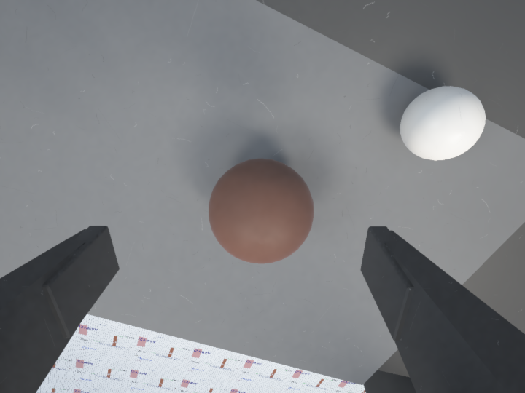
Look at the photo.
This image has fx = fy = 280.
**For pointing straight at the ball near (442, 123), is the needed shift up or down in the camera frame?**
up

**Camera distance of the spot at pixel (311, 301)?**
263 millimetres

**How much left-right adjustment before the fingers are lined up with the ball near (442, 123)?**
105 millimetres right

**What is the two-direction offset between the gripper axis and the spot at pixel (311, 301)?**
54 millimetres right, 138 millimetres down

